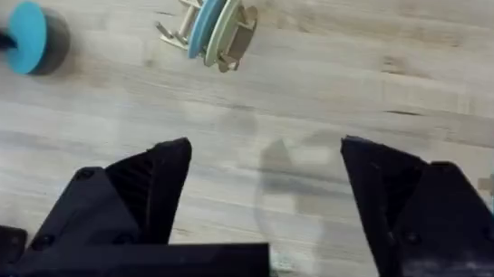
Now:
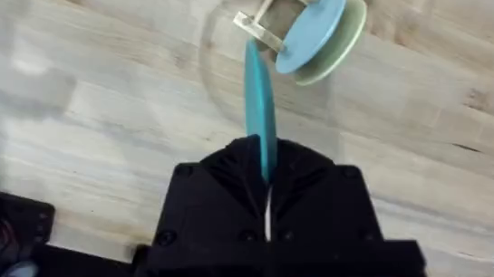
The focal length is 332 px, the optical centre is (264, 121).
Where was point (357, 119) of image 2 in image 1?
[285, 102]
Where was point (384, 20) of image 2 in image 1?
[285, 16]
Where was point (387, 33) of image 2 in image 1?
[291, 25]
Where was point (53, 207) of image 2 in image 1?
[25, 232]
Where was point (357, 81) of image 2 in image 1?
[276, 68]
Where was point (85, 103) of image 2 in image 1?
[54, 128]
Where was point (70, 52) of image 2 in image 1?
[43, 89]
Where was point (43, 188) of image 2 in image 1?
[18, 213]
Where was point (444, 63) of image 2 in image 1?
[350, 39]
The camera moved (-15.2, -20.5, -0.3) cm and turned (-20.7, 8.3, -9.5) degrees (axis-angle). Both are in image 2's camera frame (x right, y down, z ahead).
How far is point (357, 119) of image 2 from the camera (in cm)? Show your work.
Same point in image 1: (285, 102)
Lens distortion: small
Corrected for the turn = (285, 102) rotated by (20.7, -8.3, 9.5) degrees = (250, -26)
Shift in y = -26 − 119 = -145 px
Pixels from centre = -26 − 121 = -147 px
Depth = (focal length × move down − pixels from centre × move ahead) / shift = (332 × (-20.5) − (-147) × (-0.3)) / (-145) = (-6806 − 44.1) / (-145) = -6850.1 / (-145) = 47.2 cm
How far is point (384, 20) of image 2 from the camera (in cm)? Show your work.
Same point in image 1: (285, 16)
Lens distortion: small
Corrected for the turn = (285, 16) rotated by (20.7, -8.3, 9.5) degrees = (268, -138)
Shift in y = -138 − 20 = -158 px
Pixels from centre = -138 − 121 = -259 px
Depth = (focal length × move down − pixels from centre × move ahead) / shift = (332 × (-20.5) − (-259) × (-0.3)) / (-158) = (-6806 − 77.7) / (-158) = -6883.7 / (-158) = 43.6 cm
